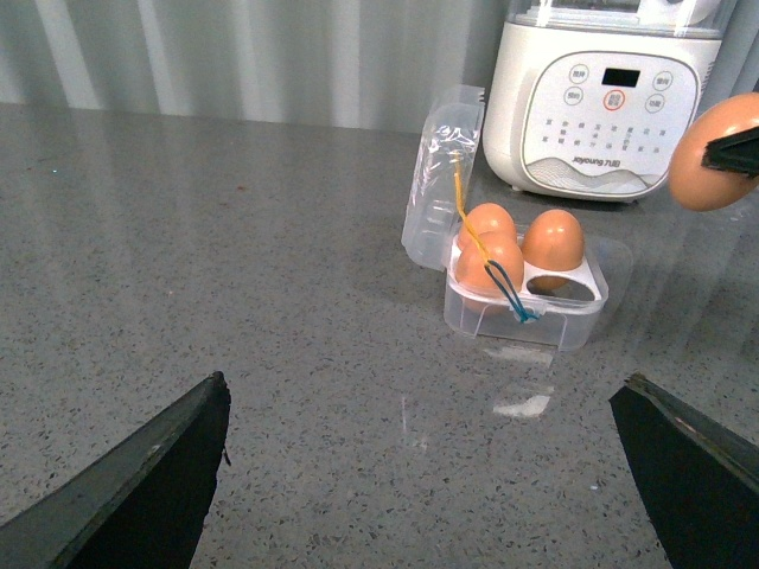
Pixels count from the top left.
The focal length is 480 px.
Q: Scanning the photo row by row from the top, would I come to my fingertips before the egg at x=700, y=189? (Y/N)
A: N
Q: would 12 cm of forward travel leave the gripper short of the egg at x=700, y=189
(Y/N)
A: Y
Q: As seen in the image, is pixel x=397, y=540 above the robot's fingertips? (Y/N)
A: N
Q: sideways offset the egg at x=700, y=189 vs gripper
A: 15.6 cm right
